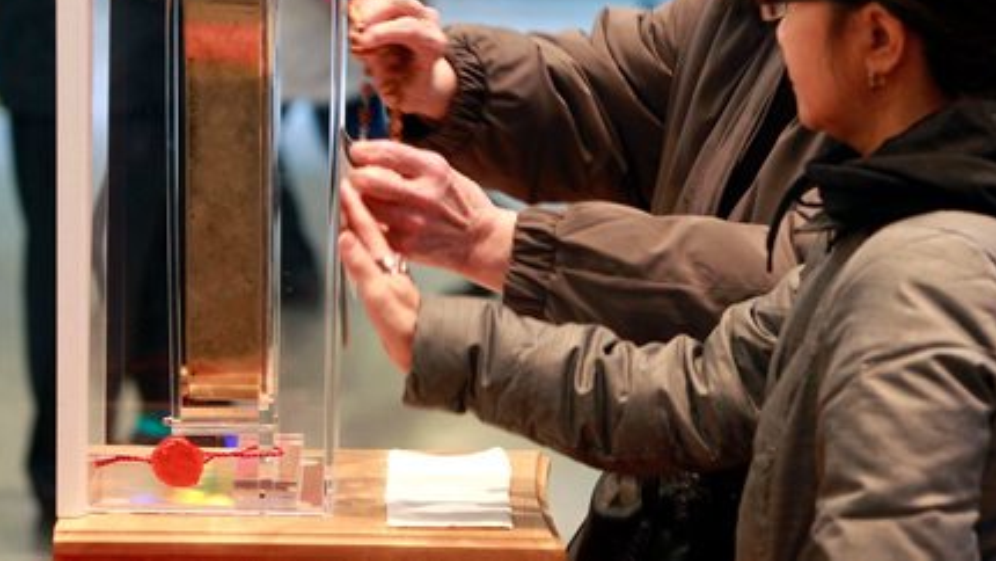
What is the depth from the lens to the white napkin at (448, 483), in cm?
264.6
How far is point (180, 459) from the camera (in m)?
2.633
